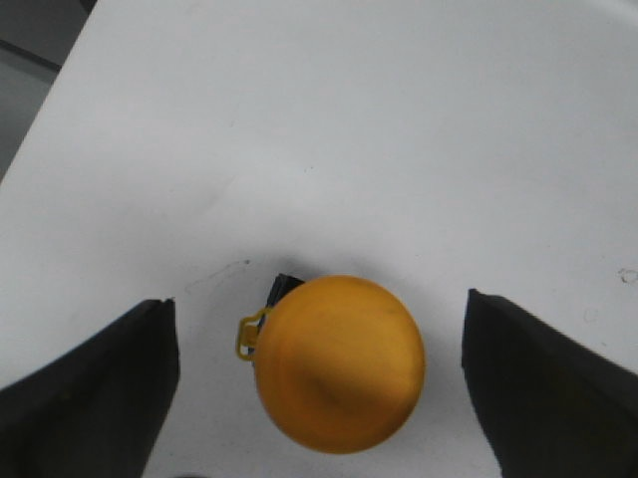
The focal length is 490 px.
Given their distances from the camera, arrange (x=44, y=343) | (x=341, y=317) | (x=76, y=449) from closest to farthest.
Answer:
1. (x=76, y=449)
2. (x=341, y=317)
3. (x=44, y=343)

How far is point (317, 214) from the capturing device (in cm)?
18.8

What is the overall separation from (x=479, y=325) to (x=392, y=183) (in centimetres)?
8.9

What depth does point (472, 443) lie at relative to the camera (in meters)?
0.183

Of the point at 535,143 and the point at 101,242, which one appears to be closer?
the point at 101,242

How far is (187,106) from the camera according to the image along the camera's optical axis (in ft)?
0.613

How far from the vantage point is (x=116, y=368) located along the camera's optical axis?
0.086 metres

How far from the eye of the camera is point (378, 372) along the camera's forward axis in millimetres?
108

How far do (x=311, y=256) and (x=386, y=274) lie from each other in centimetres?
3.0

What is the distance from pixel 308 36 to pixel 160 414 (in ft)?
0.491

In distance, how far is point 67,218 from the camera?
17.6 cm

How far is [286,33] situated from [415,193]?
0.269ft

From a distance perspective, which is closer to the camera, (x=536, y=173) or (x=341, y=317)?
(x=341, y=317)

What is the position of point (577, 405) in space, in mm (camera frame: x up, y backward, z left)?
(-29, -76, -40)

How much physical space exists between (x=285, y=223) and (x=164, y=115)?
6.1cm

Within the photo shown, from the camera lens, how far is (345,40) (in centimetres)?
19.8

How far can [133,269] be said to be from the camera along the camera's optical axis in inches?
6.96

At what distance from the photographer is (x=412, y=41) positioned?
0.202 m

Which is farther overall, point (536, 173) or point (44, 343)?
point (536, 173)

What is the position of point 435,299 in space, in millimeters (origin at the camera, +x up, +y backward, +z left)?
(-32, -189, -44)

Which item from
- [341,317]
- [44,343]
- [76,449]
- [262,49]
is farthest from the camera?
[262,49]

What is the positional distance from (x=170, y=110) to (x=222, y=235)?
0.052 metres

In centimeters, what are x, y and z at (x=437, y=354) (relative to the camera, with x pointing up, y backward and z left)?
(-5.2, -18.6, -4.4)
